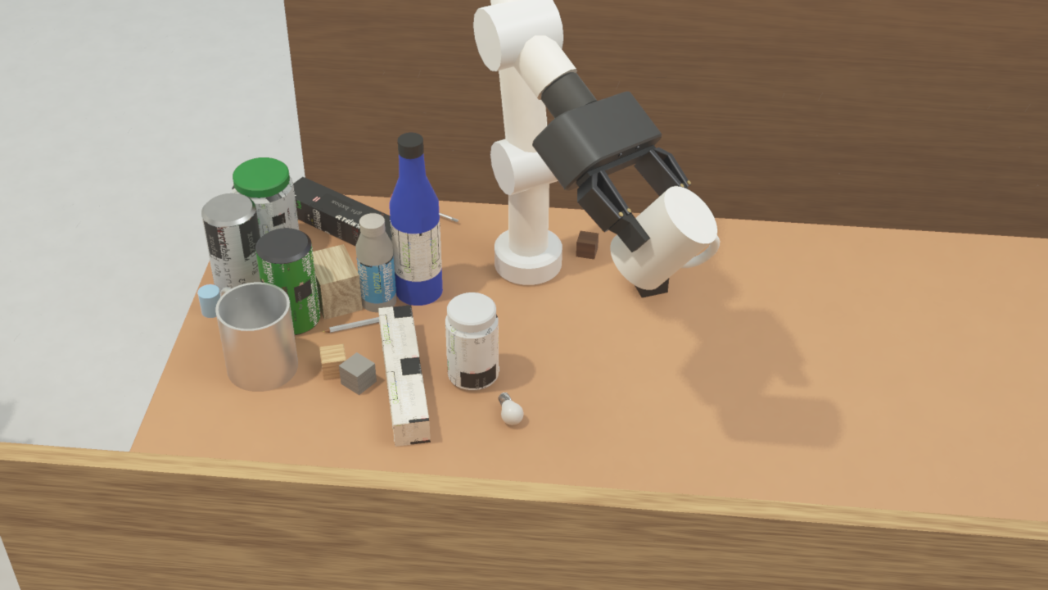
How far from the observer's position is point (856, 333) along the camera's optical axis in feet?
5.644

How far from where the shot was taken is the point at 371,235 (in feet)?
5.492

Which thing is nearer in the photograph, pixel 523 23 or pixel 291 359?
pixel 523 23

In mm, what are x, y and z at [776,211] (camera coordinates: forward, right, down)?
(2324, 420, -140)

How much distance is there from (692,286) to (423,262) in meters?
0.347

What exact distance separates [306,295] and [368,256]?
0.286 feet

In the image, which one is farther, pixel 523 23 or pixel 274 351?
pixel 274 351

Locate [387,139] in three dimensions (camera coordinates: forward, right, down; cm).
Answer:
(230.5, -22.5, -25.6)

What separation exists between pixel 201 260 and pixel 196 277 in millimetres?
58

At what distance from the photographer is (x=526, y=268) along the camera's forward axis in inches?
69.39

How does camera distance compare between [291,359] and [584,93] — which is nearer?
[584,93]

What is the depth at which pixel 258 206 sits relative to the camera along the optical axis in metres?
1.739

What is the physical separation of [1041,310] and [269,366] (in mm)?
955

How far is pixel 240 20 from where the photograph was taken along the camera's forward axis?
4.022 metres

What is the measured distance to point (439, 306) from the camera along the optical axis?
5.757ft

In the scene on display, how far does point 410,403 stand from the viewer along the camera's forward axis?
61.99 inches

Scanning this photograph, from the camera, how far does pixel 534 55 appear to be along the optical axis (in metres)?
1.434
